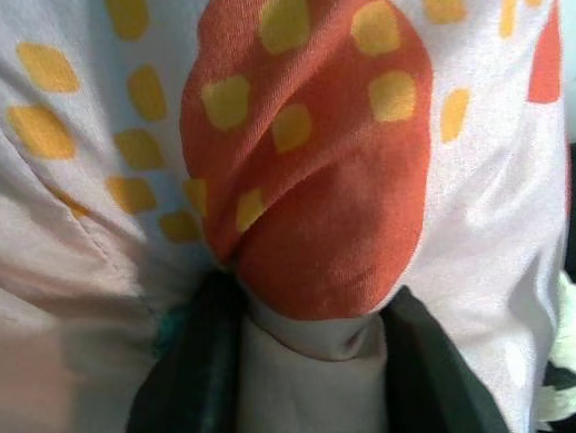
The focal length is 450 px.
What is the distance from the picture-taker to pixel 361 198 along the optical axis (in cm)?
6.5

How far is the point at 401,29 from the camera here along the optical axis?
64mm

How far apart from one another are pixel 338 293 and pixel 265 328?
18 mm

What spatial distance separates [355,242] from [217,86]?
0.031 metres

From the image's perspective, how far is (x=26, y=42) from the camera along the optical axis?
0.208 ft

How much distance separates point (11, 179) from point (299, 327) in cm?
5.4

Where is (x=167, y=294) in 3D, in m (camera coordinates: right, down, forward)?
(-0.026, 0.017, 0.096)

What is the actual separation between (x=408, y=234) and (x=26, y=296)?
3.03 inches

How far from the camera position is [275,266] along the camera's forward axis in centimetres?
7.4

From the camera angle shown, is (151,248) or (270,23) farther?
(151,248)

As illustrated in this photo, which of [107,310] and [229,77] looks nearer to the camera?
[229,77]

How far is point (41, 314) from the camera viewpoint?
9.7 centimetres

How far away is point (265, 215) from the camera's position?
2.79 inches

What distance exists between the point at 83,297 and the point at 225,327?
3.4 cm

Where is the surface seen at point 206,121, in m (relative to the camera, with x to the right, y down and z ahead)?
(-0.012, -0.014, 0.068)

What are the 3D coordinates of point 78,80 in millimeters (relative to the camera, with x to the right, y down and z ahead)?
(-32, -21, 67)

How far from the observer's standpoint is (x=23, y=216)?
7.7cm

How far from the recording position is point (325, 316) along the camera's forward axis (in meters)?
0.075

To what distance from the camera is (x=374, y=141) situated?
0.209 ft
